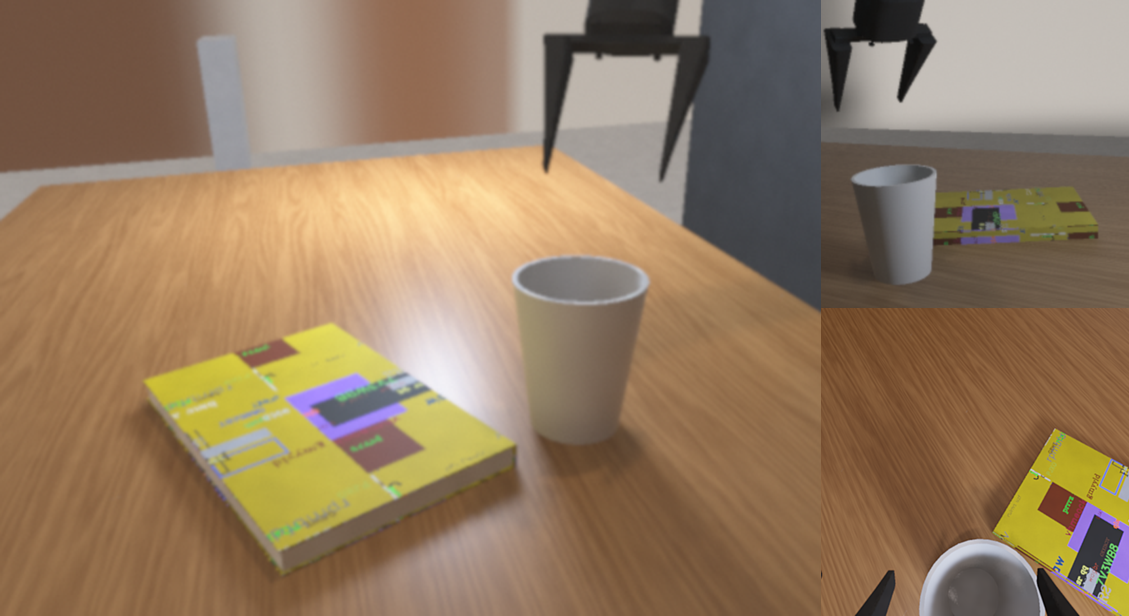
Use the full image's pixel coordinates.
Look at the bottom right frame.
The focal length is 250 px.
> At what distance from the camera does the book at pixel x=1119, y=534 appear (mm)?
Roughly 275 mm
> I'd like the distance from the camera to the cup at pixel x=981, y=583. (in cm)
Roughly 25.7 cm
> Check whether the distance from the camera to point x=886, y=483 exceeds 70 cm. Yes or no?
No
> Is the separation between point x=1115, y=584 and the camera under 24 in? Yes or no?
Yes
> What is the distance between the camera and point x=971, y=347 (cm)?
Roughly 40.7 cm
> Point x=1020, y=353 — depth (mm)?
Roughly 407 mm
